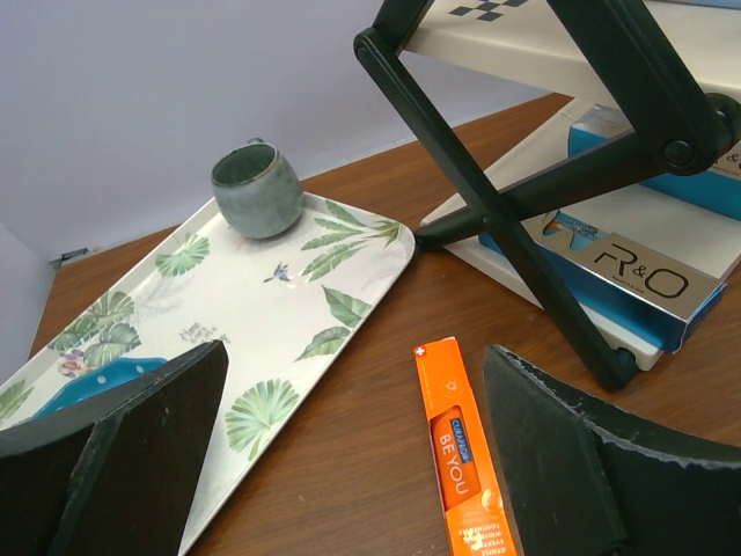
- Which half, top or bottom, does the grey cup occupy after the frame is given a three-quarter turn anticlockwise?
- top
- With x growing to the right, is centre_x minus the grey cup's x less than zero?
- no
